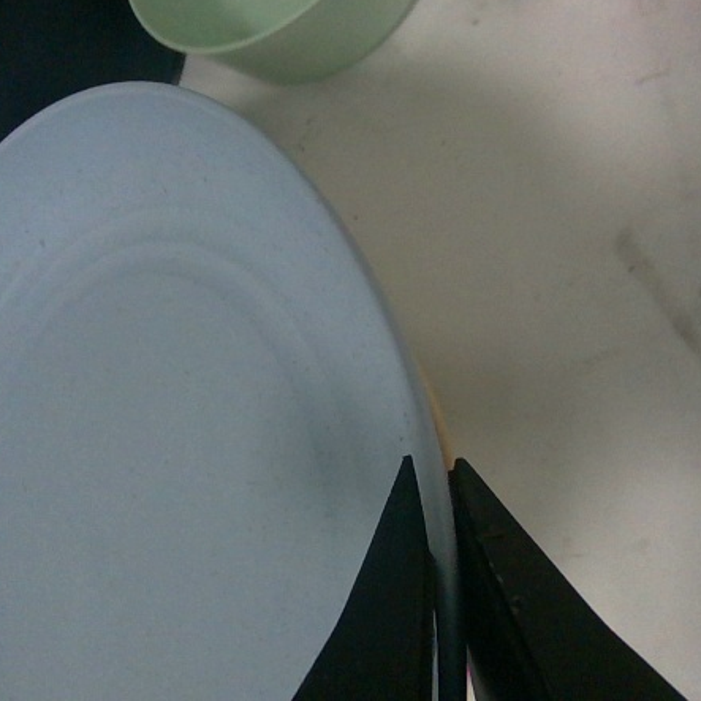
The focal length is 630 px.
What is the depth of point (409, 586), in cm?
7.2
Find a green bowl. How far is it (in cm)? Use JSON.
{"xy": [269, 2], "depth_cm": 24.6}
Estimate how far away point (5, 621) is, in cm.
17.7
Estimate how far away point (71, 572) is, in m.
0.164
